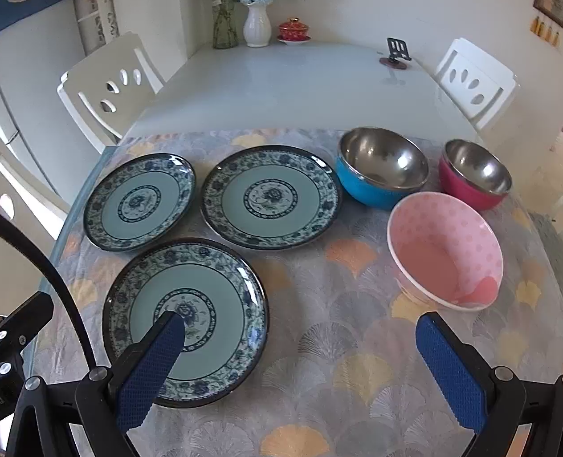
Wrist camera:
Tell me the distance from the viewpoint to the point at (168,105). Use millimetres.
Roughly 531mm
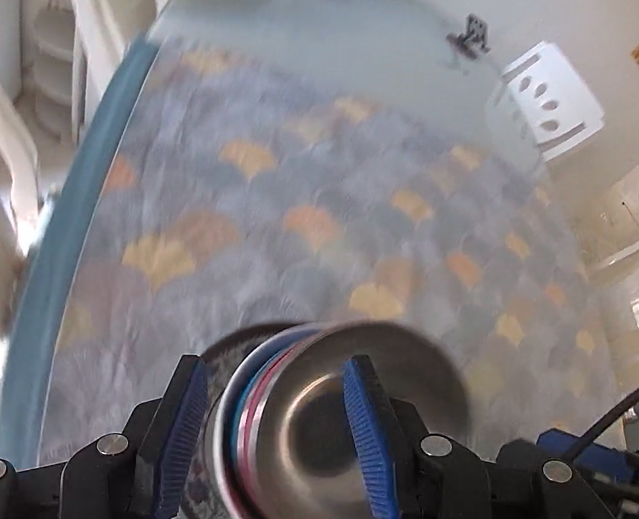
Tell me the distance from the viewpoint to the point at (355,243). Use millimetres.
Roughly 398mm
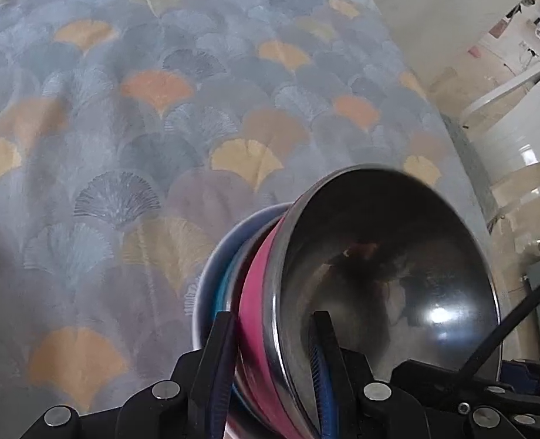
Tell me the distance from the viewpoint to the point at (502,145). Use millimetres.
Roughly 979mm
